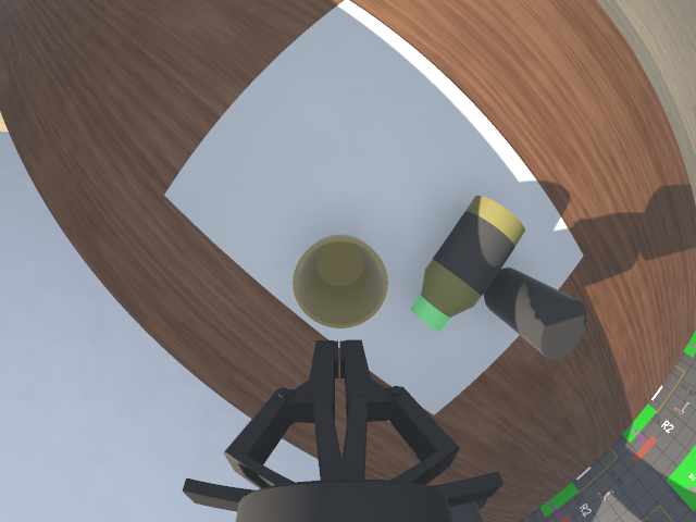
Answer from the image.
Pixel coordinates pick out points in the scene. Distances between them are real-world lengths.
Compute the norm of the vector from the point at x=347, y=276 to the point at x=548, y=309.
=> 14.6 cm
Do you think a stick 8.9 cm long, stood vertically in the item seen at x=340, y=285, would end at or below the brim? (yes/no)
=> No
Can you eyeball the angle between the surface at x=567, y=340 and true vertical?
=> 90 deg
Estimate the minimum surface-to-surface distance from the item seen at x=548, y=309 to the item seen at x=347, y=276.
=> 10.0 cm
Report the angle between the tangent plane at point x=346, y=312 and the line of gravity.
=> 5 deg
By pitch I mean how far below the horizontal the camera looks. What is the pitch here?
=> 77 deg
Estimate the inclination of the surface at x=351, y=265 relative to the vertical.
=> 90 deg
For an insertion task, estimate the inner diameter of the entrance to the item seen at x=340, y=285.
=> 5.1 cm
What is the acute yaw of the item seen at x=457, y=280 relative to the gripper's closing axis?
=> 55 deg
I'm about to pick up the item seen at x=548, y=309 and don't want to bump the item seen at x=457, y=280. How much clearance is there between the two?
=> 1.7 cm
